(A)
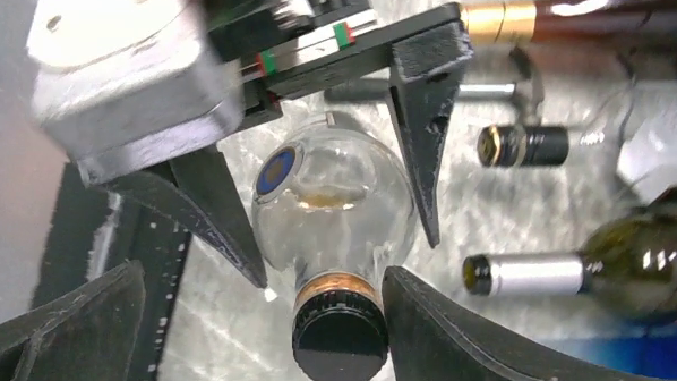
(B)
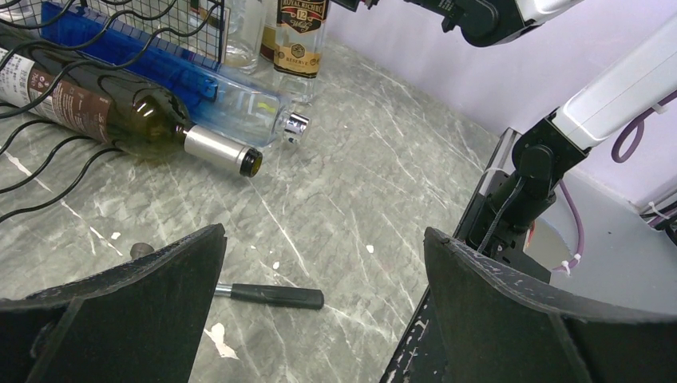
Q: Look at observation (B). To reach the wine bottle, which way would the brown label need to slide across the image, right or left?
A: Left.
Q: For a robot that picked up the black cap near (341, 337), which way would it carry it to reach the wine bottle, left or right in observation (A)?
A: Right.
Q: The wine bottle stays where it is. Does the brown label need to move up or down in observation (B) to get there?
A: Down.
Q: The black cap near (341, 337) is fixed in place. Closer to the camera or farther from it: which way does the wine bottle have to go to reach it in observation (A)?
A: Closer.
